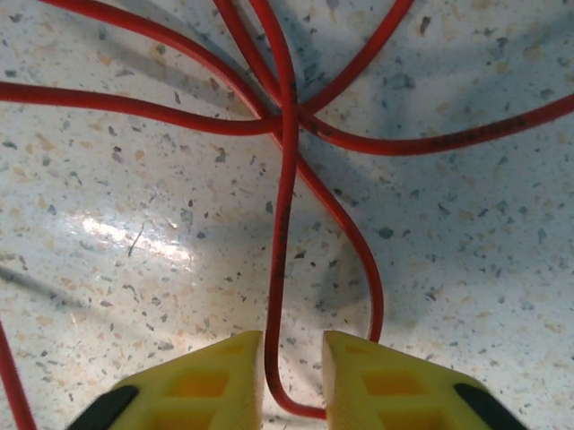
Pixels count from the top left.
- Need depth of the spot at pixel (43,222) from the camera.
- That's 0.087 m.
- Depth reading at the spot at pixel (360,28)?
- It's about 0.074 m away.
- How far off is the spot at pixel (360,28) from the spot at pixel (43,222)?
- Looks like 0.088 m.
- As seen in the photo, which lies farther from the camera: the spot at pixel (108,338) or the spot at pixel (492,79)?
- Looks like the spot at pixel (108,338).
